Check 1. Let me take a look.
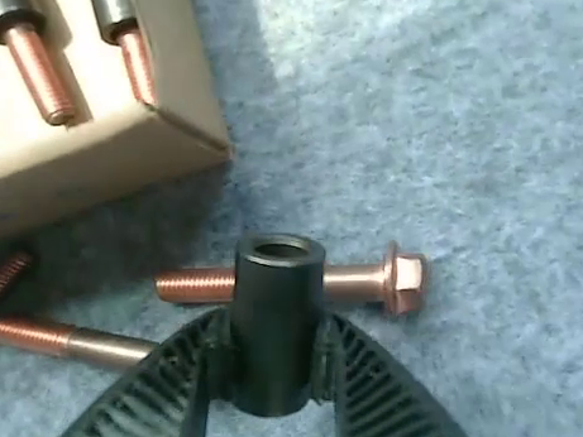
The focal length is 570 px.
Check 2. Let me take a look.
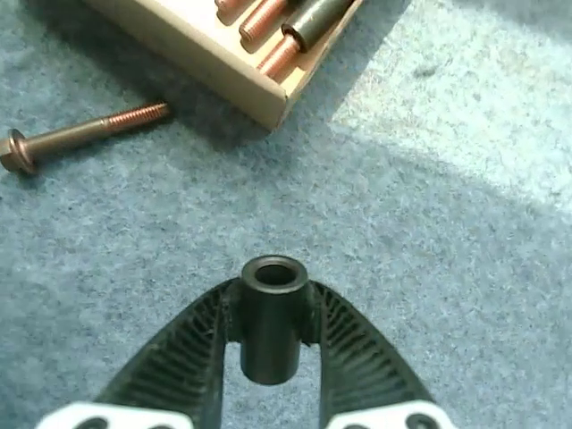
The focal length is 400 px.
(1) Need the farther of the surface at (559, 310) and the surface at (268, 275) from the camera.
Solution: The surface at (559, 310).
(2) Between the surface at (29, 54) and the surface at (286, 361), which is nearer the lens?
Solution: The surface at (286, 361).
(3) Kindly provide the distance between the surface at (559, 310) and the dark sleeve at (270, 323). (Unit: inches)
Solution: 7.8 inches.
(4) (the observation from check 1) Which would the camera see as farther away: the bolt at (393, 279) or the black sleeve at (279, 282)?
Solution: The bolt.
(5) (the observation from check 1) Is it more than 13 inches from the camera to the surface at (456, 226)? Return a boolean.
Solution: False
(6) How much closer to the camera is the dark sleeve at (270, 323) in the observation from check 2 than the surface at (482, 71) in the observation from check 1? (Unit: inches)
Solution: 1.8 inches.
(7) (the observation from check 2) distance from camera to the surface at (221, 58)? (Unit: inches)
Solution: 6.0 inches.
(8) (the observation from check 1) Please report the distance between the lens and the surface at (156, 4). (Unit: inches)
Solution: 5.4 inches.
